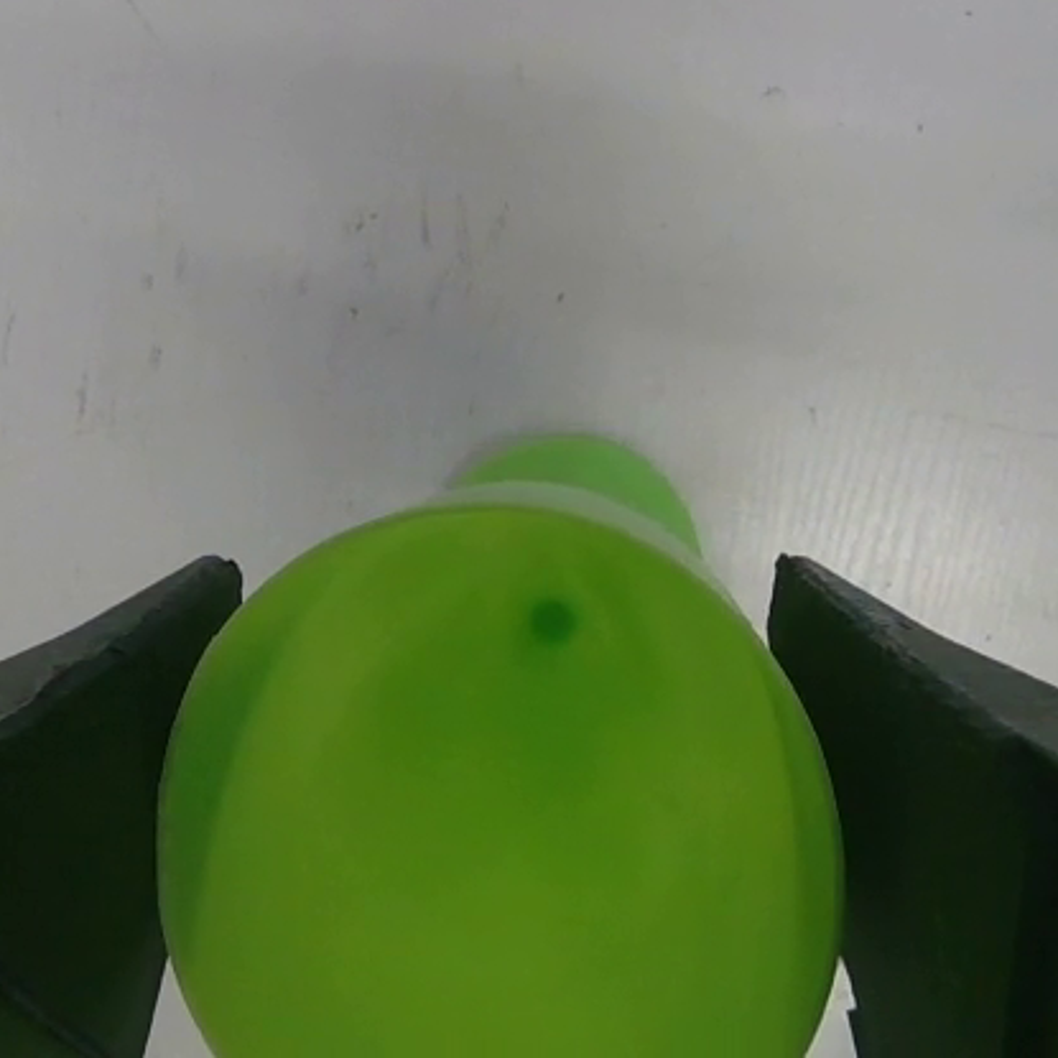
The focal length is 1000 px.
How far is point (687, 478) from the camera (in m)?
0.273
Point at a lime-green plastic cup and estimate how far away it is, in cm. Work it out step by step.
Pixel: (498, 789)
Edge pixels: (172, 746), (817, 746)
Size in pixels = 817 - 172 = 645 px
Real size ~ 6.6 cm
Distance from the camera = focal length * real size / size in pixels = 1000 * 6.6 / 645 = 10.2 cm
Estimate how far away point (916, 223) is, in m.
0.262
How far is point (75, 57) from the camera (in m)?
0.282
